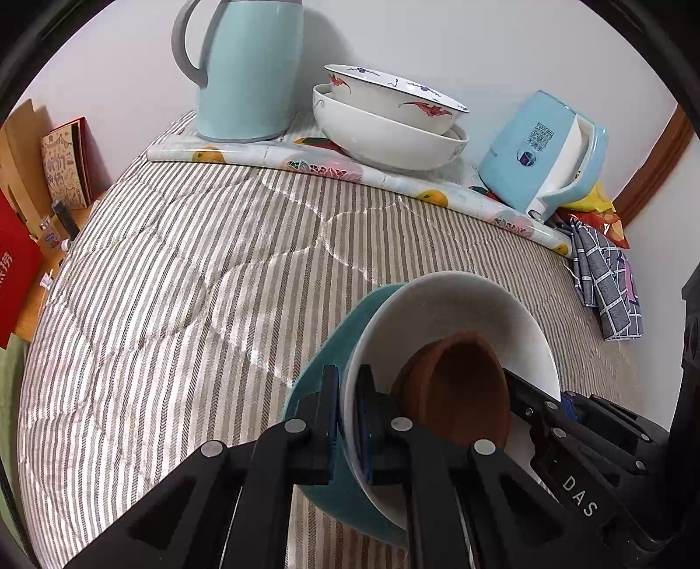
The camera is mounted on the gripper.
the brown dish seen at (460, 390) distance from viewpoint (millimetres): 129
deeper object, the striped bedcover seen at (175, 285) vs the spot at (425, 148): spot at (425, 148)
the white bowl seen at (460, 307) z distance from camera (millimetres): 135
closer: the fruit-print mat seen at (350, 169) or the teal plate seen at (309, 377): teal plate
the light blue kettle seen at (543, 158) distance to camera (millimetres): 251
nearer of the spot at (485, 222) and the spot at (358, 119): spot at (358, 119)
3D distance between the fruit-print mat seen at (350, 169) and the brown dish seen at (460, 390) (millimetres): 222
